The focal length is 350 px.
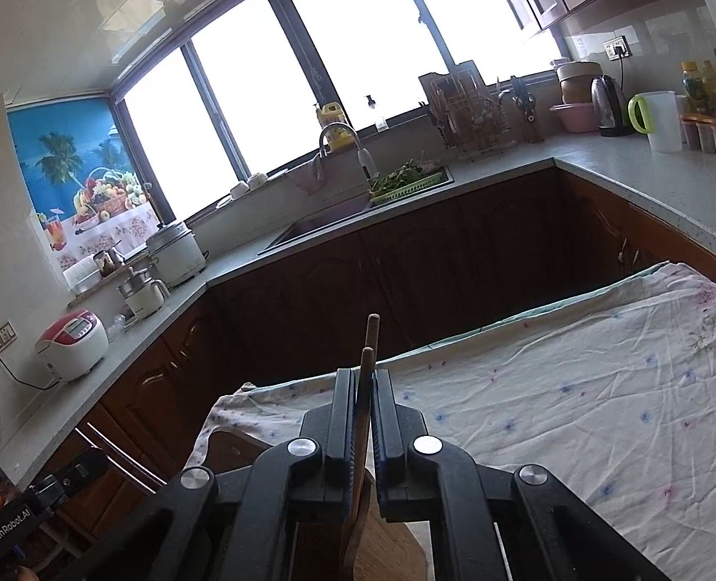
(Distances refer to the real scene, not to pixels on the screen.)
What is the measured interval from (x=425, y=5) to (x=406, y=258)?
1.36 meters

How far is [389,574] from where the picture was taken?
144 millimetres

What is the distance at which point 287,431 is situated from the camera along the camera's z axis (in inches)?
16.92

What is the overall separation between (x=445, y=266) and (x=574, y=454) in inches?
38.26

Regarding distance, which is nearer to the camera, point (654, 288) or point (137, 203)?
point (654, 288)

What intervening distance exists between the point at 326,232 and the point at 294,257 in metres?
0.16

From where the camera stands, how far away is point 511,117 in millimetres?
1210

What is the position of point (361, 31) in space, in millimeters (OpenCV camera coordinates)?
(19, -1349, 1436)

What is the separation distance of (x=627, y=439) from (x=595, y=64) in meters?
1.42

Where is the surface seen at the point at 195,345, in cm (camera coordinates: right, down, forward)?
(-63.9, 21.5, 124.5)

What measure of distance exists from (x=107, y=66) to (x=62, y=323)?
1.72 meters

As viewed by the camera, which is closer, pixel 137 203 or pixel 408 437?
pixel 408 437

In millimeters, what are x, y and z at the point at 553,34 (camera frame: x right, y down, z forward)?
(1003, -1315, 1195)

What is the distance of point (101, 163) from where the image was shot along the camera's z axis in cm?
161.0

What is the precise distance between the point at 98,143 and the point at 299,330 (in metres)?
1.79

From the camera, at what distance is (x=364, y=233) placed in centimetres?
116.6

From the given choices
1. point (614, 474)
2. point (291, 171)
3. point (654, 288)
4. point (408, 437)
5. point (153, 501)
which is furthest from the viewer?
point (291, 171)

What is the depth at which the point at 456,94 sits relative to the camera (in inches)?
47.23

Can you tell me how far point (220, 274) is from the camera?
137.7cm

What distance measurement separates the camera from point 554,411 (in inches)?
11.26

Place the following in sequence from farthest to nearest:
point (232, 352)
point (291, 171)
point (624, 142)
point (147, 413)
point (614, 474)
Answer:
point (291, 171) > point (232, 352) > point (147, 413) > point (624, 142) > point (614, 474)

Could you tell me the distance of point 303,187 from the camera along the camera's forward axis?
5.473 ft

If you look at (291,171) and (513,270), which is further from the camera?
(291,171)
